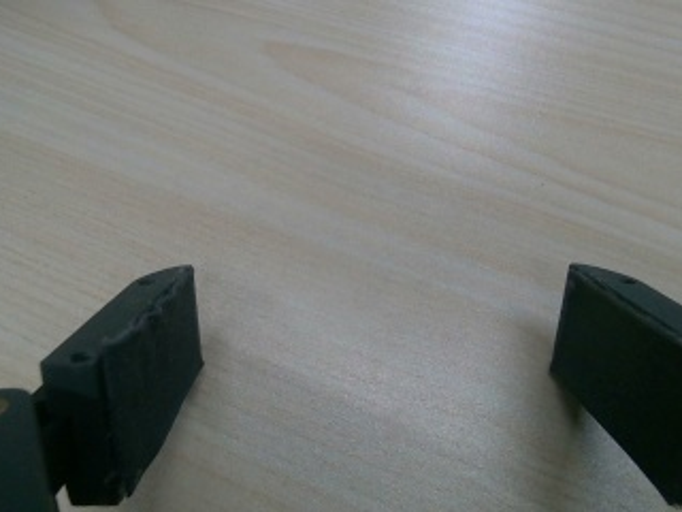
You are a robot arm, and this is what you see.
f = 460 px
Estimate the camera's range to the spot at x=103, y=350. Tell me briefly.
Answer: 2.4 inches from the camera.
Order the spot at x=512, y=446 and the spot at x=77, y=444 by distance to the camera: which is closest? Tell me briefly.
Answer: Closer: the spot at x=77, y=444
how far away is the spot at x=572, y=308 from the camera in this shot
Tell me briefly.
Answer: The depth is 3.3 inches.
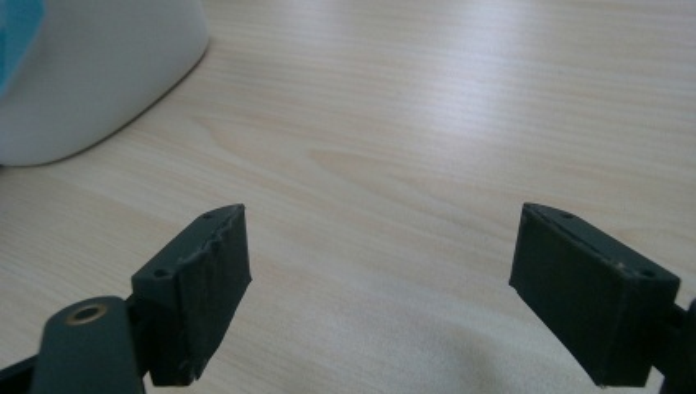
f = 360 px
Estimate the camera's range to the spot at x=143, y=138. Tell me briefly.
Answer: 8.4 inches from the camera.
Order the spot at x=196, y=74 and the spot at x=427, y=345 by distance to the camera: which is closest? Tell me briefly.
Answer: Closer: the spot at x=427, y=345
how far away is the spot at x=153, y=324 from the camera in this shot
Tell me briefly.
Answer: The depth is 2.5 inches.
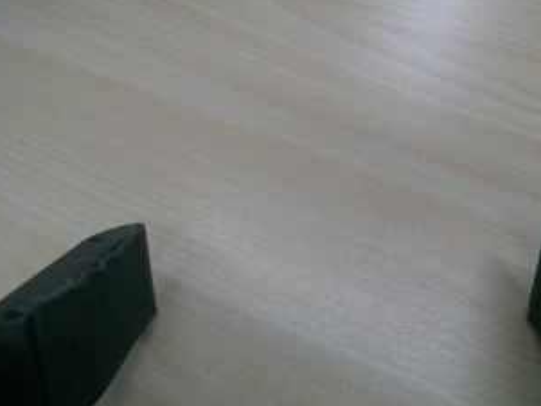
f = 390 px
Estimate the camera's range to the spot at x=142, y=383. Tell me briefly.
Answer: 3.7 inches from the camera.
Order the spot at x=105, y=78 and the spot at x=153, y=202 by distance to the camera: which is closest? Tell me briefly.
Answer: Closer: the spot at x=153, y=202
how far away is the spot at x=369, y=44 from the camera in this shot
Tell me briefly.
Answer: The depth is 5.5 inches.
